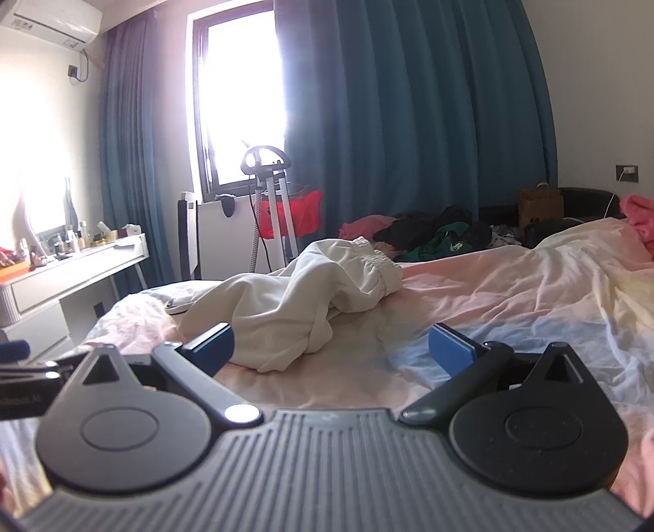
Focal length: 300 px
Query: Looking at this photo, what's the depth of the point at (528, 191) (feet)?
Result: approx. 4.9 ft
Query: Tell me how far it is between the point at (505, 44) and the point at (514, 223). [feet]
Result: approx. 4.0 ft
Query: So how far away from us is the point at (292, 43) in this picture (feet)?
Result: approx. 5.3 ft
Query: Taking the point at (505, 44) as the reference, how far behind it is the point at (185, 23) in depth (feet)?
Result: approx. 0.9 ft
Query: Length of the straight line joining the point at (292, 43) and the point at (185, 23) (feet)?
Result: approx. 3.5 ft
